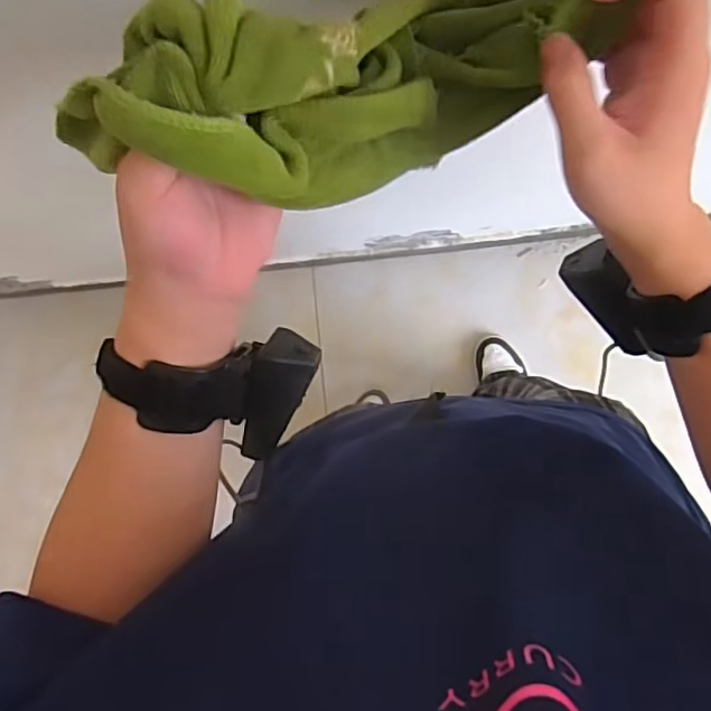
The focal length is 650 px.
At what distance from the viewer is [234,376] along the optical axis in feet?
1.13

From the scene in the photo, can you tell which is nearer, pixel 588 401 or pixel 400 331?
pixel 588 401

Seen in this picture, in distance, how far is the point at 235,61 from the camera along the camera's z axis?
0.25 metres

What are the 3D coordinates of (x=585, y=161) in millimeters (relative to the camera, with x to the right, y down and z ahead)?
(101, -86, 275)

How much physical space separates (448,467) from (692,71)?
231 mm

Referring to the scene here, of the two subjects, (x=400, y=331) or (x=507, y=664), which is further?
(x=400, y=331)

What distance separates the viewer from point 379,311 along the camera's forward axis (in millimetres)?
1364

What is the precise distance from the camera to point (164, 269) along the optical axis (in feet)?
0.96

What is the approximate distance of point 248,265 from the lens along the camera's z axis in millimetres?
319

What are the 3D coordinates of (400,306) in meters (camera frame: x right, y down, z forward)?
(0.097, -0.107, 1.365)

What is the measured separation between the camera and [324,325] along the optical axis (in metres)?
1.42

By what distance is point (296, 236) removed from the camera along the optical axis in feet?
4.27

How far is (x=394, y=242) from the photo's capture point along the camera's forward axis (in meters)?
1.28

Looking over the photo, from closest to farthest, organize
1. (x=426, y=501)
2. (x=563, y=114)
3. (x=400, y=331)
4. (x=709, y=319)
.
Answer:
(x=563, y=114) < (x=709, y=319) < (x=426, y=501) < (x=400, y=331)

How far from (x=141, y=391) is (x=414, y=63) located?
21.5cm

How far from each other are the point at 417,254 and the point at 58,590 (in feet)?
3.54

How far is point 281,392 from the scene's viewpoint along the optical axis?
365 mm

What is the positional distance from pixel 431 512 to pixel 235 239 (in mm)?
173

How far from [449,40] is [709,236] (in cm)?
16.4

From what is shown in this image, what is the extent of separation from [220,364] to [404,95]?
165 millimetres

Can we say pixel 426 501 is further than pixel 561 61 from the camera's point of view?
Yes

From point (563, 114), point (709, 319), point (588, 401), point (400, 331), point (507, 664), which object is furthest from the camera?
point (400, 331)

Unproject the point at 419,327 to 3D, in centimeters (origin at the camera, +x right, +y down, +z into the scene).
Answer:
(13.8, -6.2, 137.3)
